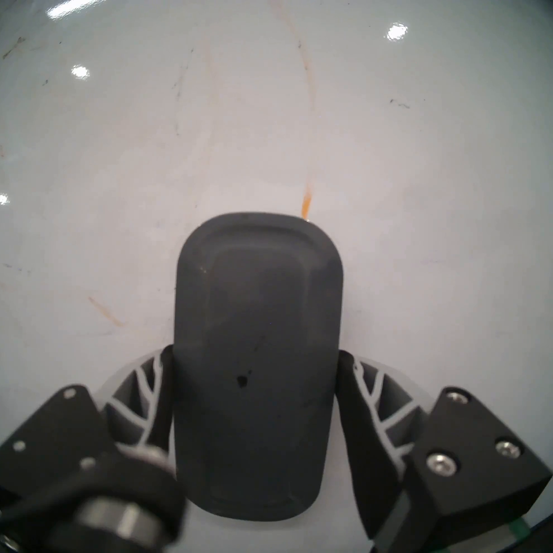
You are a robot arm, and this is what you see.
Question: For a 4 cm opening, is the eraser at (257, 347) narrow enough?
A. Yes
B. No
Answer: B

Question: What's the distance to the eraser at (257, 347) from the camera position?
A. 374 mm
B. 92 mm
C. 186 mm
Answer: B

